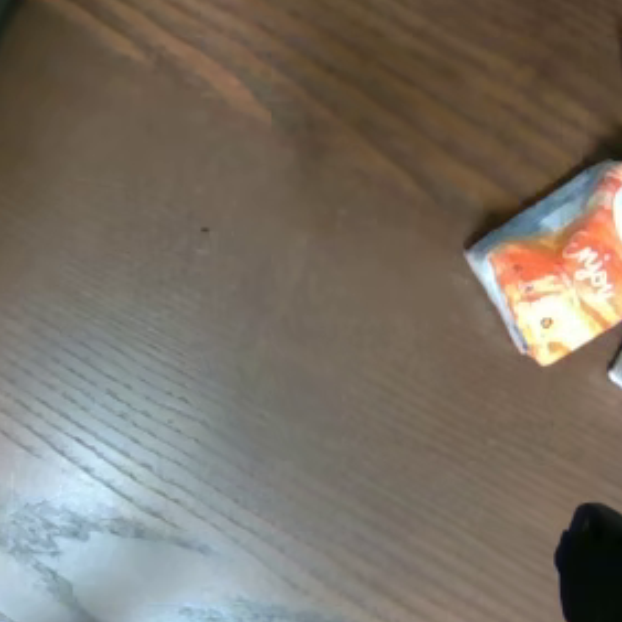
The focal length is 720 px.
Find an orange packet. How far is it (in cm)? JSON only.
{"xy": [585, 259], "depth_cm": 27.2}
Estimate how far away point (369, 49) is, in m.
0.31
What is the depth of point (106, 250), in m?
0.32
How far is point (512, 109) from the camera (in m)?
0.30
